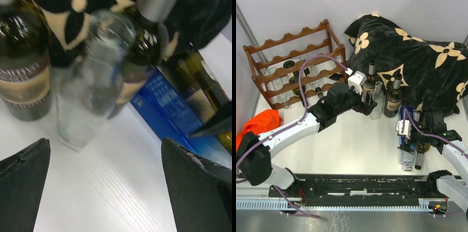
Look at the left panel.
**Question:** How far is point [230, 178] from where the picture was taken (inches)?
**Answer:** Roughly 3.1 in from the viewpoint.

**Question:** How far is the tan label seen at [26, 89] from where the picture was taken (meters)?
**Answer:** Looks like 0.236 m.

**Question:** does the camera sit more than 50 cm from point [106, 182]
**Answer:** no

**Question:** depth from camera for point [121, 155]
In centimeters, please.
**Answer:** Roughly 36.9 cm from the viewpoint.

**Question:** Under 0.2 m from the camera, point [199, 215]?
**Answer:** yes

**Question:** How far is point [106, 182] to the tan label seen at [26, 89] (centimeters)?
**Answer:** It comes to 19.9 cm.

